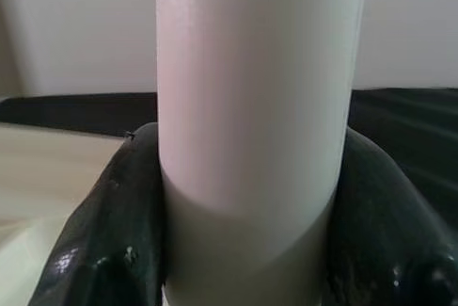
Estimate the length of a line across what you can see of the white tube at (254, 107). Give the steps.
Actual size ≈ 3.2 cm
Endpoints: (159, 107), (346, 107)
Size in the image = 346 - 159 = 187 px
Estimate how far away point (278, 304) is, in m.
0.069
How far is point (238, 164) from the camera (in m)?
0.060
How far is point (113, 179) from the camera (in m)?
0.066
